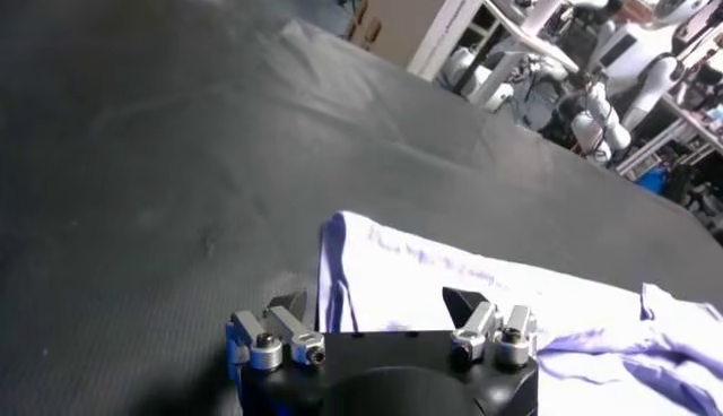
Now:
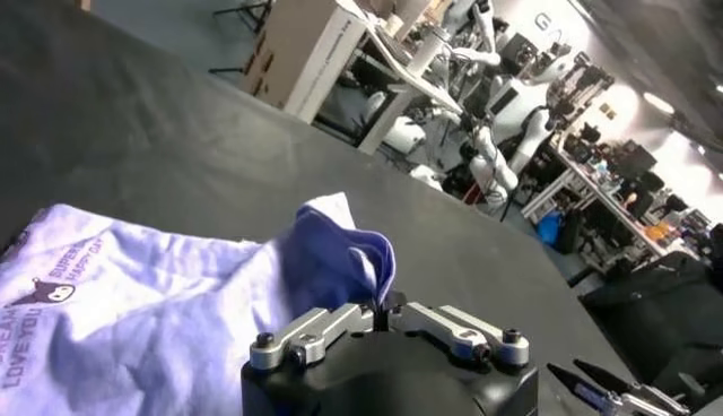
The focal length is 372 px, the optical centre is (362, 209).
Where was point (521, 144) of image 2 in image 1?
[637, 98]
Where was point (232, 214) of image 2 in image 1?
[475, 203]
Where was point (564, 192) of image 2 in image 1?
[671, 146]
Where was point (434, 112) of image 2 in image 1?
[532, 68]
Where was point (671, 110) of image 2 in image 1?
out of view
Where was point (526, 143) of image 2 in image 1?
[644, 96]
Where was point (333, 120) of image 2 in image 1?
hidden
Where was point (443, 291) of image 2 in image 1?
[634, 265]
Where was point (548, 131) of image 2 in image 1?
[673, 81]
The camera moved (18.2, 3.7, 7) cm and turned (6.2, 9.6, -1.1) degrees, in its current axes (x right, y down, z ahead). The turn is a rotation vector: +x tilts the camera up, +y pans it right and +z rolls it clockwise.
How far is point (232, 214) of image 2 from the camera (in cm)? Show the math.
Same point in image 1: (475, 203)
Lens distortion: small
Without the rotation = (475, 203) rotated by (-6.2, -9.6, 1.1) degrees = (410, 244)
Shift in x = 410 - 232 = 178 px
Pixels from centre = 410 - 362 = 48 px
Depth = (focal length * move right - pixels from centre * move ahead) / shift = (372 * 18.2 - 48 * 7) / 178 = (6770.4 - 336) / 178 = 6434.4 / 178 = 36.1 cm
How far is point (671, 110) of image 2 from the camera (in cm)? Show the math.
Same point in image 1: out of view, so can't triangulate
Depth by eye: about 534.4 cm
